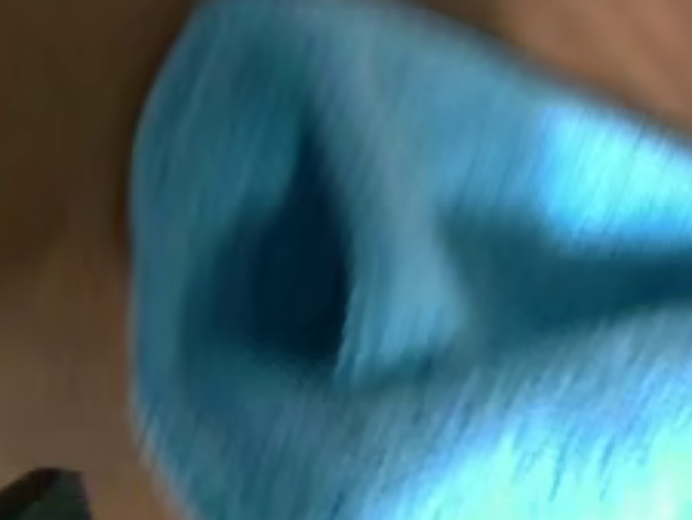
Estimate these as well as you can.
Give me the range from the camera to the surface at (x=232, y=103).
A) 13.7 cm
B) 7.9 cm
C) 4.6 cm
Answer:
A) 13.7 cm
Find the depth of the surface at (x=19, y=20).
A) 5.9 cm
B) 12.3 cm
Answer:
B) 12.3 cm
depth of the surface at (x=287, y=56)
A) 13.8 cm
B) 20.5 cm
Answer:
A) 13.8 cm
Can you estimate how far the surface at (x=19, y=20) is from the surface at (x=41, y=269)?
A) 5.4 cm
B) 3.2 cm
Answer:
B) 3.2 cm
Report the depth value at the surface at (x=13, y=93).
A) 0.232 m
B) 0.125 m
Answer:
B) 0.125 m
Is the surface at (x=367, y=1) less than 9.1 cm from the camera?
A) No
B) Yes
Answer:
A) No
